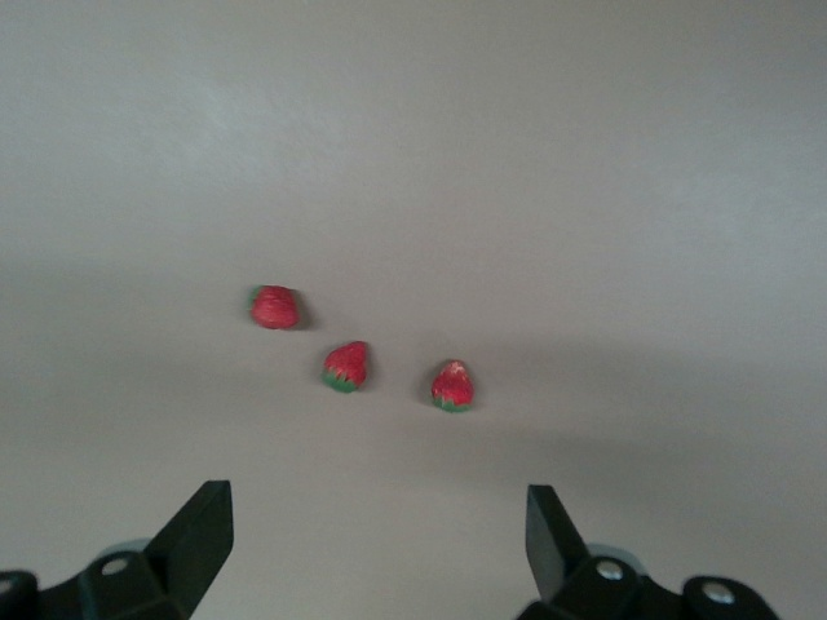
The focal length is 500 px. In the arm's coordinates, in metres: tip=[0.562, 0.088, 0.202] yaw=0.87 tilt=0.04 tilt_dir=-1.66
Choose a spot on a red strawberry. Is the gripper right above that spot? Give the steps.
Red strawberry: pixel (452, 388)
Where the gripper would land: (408, 352)
Offset right in the image ≈ 0.032 m
Offset up in the image ≈ -0.021 m
Image right, in the arm's axes = (cos(yaw), sin(yaw)) = (cos(0.87), sin(0.87)) = (0.645, 0.764)
Image up, in the arm's axes = (-sin(yaw), cos(yaw)) = (-0.764, 0.645)
Move = offset right * image right + offset up * image up = 0.032 * (0.645, 0.764) + (-0.021) * (-0.764, 0.645) = (0.037, 0.011) m
Goal = tip + move = (0.562, 0.088) + (0.037, 0.011) = (0.599, 0.099) m
Distance to move = sqrt(0.037^2 + 0.011^2) = 0.039 m
Lined up (within 0.02 m)? 0.039 >= 0.02, so no
